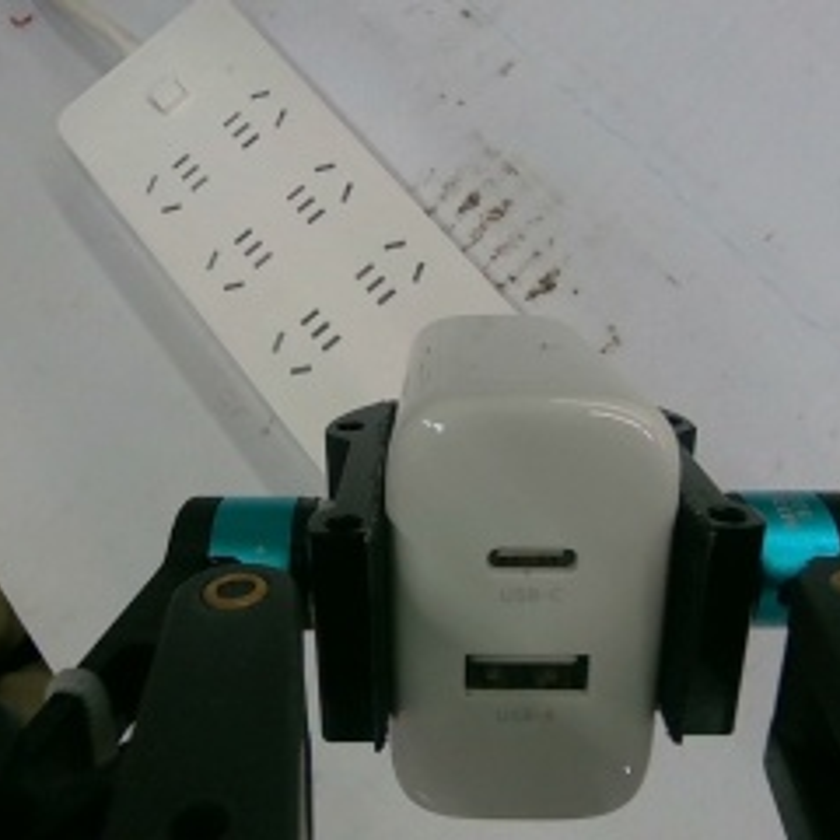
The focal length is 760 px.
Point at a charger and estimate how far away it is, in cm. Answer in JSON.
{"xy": [533, 456], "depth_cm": 7.5}
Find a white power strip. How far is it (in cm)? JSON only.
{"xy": [295, 246], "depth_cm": 27.6}
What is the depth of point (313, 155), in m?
0.282
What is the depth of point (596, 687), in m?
0.082
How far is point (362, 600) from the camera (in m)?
0.076
